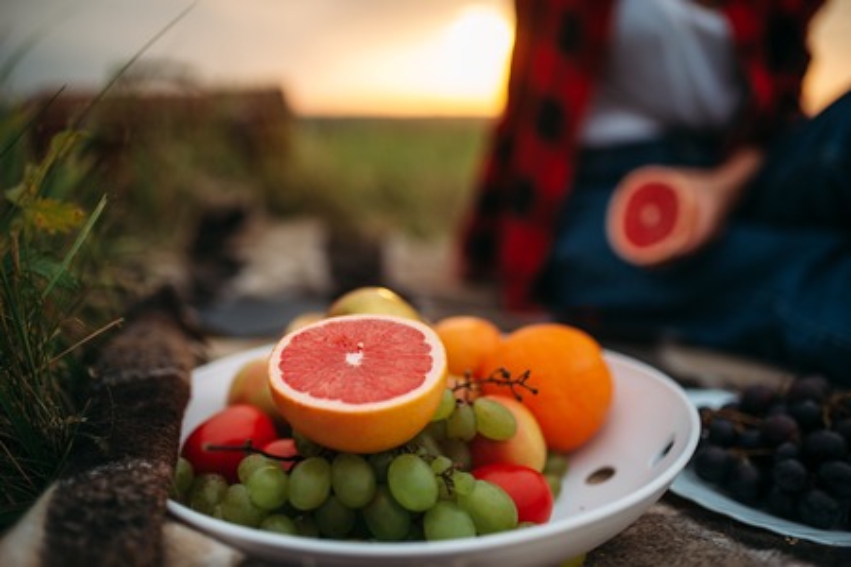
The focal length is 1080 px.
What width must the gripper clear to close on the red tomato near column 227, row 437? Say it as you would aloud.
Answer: five centimetres
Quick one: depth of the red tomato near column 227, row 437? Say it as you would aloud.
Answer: sixty-one centimetres
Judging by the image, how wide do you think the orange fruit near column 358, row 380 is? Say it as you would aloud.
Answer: nine centimetres
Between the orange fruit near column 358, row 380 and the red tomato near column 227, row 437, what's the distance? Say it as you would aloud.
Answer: eleven centimetres
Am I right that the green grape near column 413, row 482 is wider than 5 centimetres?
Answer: nope
